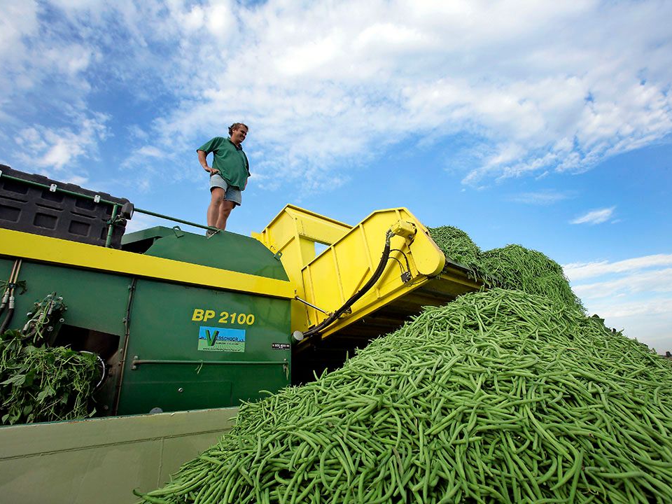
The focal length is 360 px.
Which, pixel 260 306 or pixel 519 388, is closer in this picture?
pixel 519 388

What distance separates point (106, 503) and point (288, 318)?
7.27 feet

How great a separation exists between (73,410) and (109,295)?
3.09 ft

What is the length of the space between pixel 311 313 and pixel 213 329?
1.20 metres

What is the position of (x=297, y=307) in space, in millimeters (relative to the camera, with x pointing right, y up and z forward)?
(-455, -677, 4417)

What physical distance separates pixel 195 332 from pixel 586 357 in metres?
3.01

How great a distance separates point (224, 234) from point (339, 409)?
9.58 ft

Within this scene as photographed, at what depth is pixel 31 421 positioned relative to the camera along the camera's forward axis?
227 cm

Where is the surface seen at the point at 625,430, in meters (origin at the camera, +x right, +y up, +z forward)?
(1.10, -0.68, 1.33)

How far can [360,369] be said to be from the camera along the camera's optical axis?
1.93 m

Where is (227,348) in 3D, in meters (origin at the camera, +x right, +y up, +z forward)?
(-1.03, -0.93, 3.53)

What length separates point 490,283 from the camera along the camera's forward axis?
3.28 meters

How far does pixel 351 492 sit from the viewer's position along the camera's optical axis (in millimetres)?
1280

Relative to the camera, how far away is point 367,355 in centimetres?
213

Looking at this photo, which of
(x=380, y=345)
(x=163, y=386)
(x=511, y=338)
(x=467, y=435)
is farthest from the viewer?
(x=163, y=386)

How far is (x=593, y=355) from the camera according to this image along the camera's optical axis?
199 cm

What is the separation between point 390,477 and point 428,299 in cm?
230

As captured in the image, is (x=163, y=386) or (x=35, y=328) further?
(x=163, y=386)

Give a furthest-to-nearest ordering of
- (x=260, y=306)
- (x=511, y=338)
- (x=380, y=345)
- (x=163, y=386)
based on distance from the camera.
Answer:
(x=260, y=306) > (x=163, y=386) > (x=380, y=345) > (x=511, y=338)

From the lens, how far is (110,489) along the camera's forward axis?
83.2 inches

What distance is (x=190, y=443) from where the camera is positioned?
8.26 feet

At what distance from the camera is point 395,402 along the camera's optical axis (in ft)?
5.24

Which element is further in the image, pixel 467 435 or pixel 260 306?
pixel 260 306
